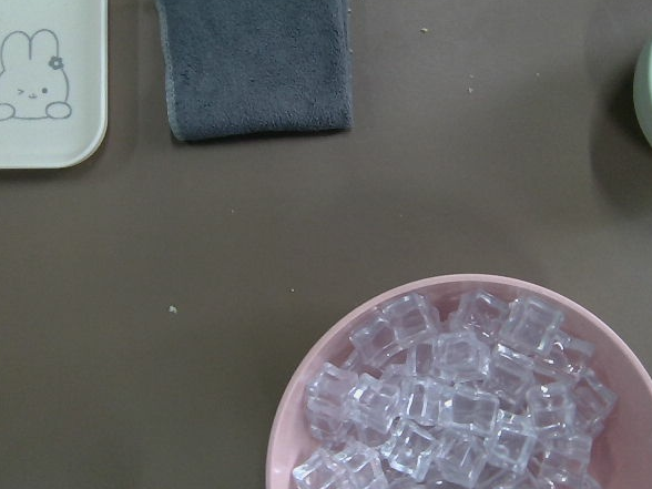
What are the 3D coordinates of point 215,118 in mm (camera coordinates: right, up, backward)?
(-73, 84, -341)

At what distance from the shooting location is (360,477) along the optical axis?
28.6cm

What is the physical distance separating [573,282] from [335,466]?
7.77 inches

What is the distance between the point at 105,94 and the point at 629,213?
0.36 m

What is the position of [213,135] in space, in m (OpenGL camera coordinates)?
(-0.076, 0.074, -0.348)

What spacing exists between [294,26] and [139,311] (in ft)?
0.73

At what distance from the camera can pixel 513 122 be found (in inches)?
13.62

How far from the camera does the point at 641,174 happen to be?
34.1 cm

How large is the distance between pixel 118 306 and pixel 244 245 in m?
0.10

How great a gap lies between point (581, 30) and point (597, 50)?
0.056 ft

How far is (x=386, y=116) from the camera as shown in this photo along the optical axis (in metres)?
0.35

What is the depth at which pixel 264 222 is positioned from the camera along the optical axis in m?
0.35

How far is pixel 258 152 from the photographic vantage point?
35.5cm

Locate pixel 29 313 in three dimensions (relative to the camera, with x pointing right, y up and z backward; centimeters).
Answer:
(-20.8, -4.8, -36.1)

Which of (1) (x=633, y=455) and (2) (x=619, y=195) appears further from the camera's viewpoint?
(2) (x=619, y=195)

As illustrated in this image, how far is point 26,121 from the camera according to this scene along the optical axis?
1.184 ft

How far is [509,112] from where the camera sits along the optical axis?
1.136 feet

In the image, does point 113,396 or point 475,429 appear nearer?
point 475,429

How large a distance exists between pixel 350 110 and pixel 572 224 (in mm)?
168

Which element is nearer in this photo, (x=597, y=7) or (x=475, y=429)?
(x=475, y=429)

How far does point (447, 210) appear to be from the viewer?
1.142 feet
